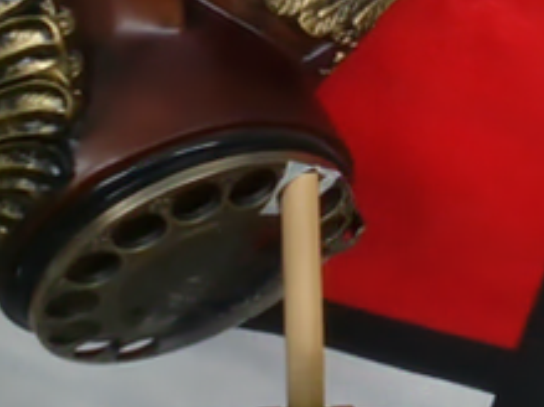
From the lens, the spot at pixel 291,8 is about 10.1 in away.
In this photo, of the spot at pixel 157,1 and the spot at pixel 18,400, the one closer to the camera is the spot at pixel 157,1.
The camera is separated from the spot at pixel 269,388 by 15.6 in.
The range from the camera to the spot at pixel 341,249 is 11.2 in.
